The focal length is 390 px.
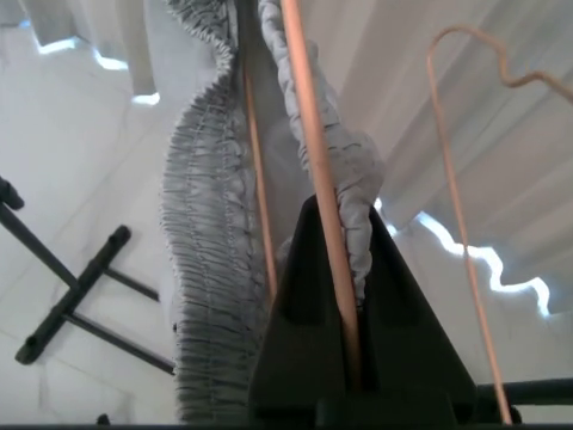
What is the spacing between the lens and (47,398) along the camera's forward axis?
3.032ft

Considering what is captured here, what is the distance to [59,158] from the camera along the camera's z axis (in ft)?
3.884

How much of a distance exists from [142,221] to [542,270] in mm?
1256

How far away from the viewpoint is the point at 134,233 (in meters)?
1.133

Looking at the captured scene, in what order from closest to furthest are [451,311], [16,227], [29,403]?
[16,227] < [29,403] < [451,311]

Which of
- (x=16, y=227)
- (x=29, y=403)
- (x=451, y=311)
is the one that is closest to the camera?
(x=16, y=227)

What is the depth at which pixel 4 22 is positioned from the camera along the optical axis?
4.291ft

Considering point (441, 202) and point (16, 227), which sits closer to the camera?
point (16, 227)

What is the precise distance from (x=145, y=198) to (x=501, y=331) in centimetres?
120.7

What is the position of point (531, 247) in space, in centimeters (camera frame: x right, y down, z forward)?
(75.7, 10.1, 115.0)

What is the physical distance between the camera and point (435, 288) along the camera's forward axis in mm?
1233

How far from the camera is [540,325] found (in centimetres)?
124.7

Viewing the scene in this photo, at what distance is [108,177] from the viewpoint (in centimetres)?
119.1

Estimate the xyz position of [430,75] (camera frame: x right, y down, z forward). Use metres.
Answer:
(0.321, -0.311, 0.843)

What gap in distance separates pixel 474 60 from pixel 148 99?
3.417ft

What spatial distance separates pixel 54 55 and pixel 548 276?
181.2cm

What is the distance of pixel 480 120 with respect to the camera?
853mm

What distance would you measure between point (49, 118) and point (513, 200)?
141.1cm

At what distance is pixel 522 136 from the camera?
34.17 inches

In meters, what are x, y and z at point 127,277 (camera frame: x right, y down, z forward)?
(-0.436, 0.171, 1.072)

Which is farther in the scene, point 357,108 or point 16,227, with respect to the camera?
point 357,108

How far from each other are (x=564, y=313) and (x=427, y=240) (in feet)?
1.767
